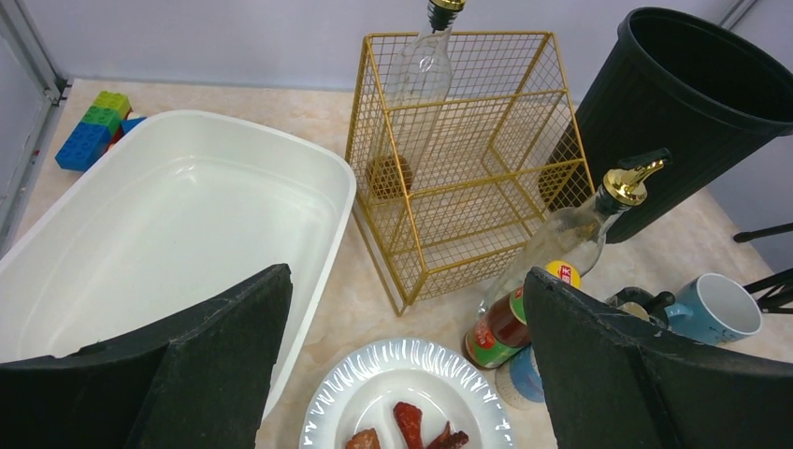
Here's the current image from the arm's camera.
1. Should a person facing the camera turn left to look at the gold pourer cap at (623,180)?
yes
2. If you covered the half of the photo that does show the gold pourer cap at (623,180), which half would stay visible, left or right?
left
